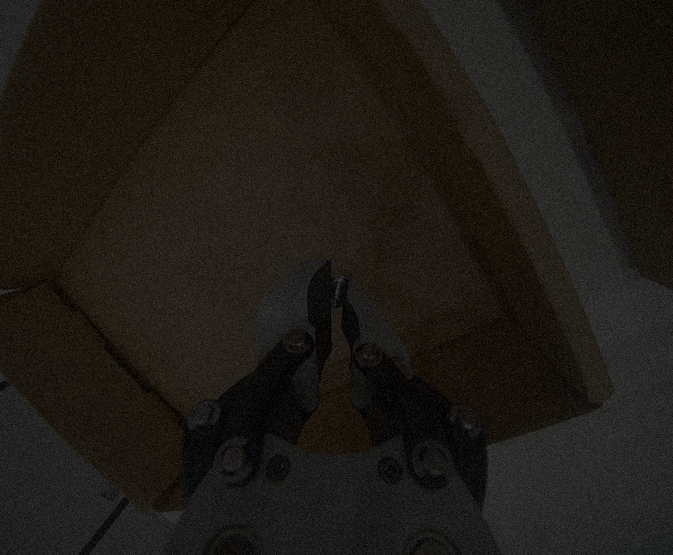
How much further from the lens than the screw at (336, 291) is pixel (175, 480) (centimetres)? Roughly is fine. 9 cm
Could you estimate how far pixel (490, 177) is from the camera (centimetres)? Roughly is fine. 7 cm
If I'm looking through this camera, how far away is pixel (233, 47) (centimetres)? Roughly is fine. 13 cm
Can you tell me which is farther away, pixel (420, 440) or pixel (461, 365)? pixel (461, 365)
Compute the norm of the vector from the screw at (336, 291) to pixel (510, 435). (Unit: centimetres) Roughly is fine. 9 cm
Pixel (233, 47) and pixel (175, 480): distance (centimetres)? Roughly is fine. 32 cm
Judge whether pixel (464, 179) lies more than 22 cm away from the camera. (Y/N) N
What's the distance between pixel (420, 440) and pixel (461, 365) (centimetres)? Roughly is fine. 9 cm
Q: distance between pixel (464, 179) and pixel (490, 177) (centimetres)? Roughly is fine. 2 cm
